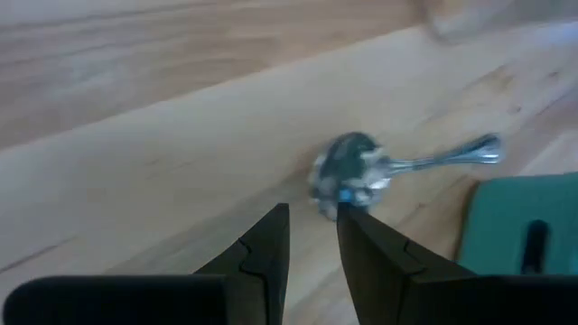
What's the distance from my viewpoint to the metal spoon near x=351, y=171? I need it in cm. 11.7 cm
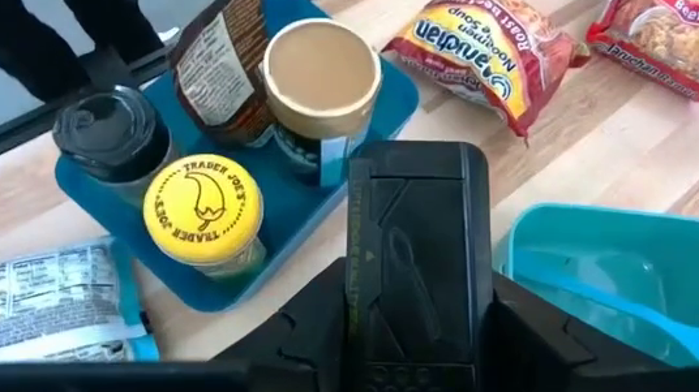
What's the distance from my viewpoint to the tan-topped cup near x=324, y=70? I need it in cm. 21.2 cm
